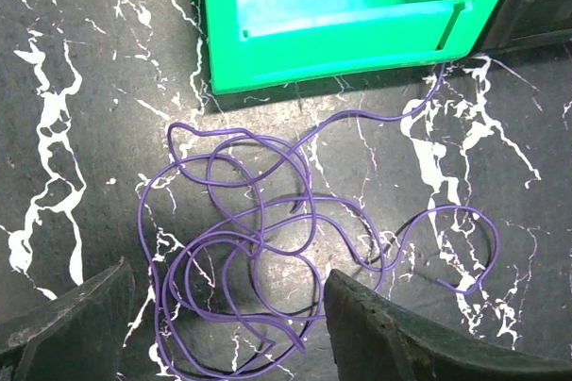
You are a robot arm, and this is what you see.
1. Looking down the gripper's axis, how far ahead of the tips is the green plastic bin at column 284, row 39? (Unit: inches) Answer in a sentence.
Depth-wise, along the approach, the green plastic bin at column 284, row 39 lies in front of the fingers by 3.1 inches.
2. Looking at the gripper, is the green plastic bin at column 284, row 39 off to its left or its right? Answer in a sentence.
The side of the gripper that the green plastic bin at column 284, row 39 is on is the right.
